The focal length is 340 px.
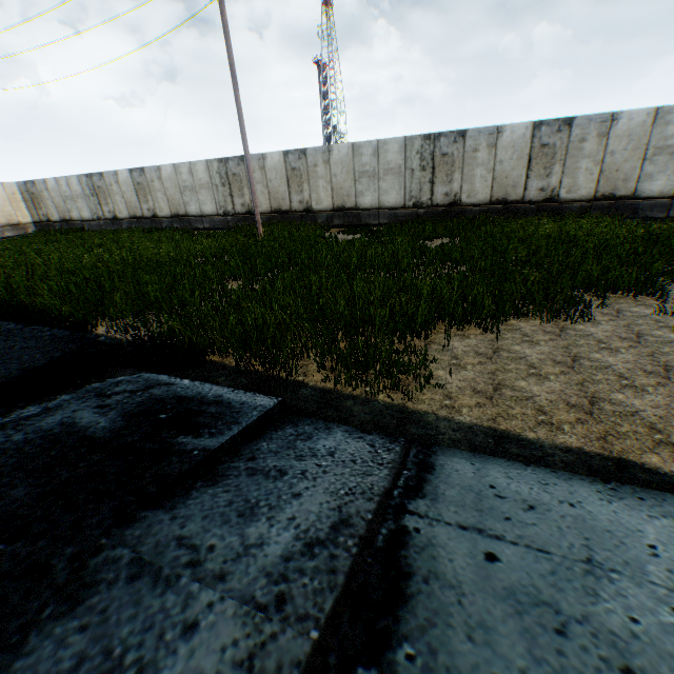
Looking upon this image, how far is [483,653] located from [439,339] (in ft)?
14.4

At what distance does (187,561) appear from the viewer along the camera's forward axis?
193 cm

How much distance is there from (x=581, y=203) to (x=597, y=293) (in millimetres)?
8964

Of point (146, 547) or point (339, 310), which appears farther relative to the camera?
point (339, 310)

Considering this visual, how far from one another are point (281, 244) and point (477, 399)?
9878mm

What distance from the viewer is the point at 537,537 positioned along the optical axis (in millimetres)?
2232

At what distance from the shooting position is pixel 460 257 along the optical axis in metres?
9.55

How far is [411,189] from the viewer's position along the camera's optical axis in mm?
15422

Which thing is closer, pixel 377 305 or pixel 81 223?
pixel 377 305

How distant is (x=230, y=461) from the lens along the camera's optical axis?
299cm

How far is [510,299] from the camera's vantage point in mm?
6480

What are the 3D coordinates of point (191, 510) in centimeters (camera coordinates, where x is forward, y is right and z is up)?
(235, -102, -121)

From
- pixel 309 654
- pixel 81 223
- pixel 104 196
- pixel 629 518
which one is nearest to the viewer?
pixel 309 654

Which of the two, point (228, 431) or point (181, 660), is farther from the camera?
point (228, 431)

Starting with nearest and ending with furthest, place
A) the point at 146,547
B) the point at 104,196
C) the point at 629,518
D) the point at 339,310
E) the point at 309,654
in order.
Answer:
1. the point at 309,654
2. the point at 146,547
3. the point at 629,518
4. the point at 339,310
5. the point at 104,196

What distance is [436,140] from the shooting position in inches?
561

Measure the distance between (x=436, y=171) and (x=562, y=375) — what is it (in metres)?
13.0

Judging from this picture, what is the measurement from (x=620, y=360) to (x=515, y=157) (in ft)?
39.7

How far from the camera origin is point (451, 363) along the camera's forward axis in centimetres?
486

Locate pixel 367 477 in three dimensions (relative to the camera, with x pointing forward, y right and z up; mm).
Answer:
(2834, 252, -1182)

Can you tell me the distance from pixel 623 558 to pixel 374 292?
5.44m

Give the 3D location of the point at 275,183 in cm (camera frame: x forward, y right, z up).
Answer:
(1773, -324, 806)

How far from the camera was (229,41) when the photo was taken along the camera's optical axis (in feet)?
38.0
